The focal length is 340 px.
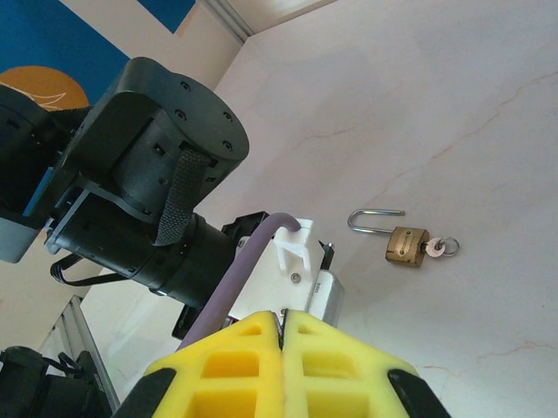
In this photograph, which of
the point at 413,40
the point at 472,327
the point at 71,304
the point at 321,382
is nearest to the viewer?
the point at 321,382

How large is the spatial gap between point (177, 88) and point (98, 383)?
1.565 ft

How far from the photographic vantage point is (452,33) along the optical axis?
365mm

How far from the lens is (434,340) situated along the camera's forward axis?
23.0 cm

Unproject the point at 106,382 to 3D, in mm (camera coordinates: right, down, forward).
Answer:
(-234, 239, 466)

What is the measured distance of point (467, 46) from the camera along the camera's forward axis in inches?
13.40

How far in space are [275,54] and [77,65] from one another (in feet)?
1.261

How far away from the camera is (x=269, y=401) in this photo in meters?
0.055

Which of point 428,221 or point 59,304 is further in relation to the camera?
point 59,304

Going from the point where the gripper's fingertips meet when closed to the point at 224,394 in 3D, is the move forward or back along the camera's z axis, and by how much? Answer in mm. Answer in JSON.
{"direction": "back", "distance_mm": 35}

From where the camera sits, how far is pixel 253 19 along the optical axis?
0.795 meters

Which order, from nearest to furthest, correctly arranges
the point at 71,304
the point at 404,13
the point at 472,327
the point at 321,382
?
1. the point at 321,382
2. the point at 472,327
3. the point at 404,13
4. the point at 71,304

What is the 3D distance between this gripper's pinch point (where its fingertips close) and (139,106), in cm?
10.9

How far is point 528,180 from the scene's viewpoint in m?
0.240

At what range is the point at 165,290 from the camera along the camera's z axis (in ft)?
0.707

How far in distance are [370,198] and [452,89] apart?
132 millimetres

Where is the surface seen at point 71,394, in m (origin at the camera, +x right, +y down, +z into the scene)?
(-0.266, 0.239, 0.437)

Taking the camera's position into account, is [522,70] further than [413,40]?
No

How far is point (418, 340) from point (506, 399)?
58 millimetres

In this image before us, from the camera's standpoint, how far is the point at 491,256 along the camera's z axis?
0.232m

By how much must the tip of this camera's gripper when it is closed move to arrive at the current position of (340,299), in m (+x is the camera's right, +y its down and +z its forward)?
(0.035, 0.018, 0.104)

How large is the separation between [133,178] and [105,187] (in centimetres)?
1.5

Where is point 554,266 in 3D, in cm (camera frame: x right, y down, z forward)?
(16.9, 3.5, 20.7)

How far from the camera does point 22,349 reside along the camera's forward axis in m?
0.429

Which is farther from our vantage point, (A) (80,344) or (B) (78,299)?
(B) (78,299)

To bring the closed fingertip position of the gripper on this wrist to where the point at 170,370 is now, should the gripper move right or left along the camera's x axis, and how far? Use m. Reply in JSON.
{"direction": "left", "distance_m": 0.021}

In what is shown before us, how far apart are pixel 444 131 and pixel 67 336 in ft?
2.331
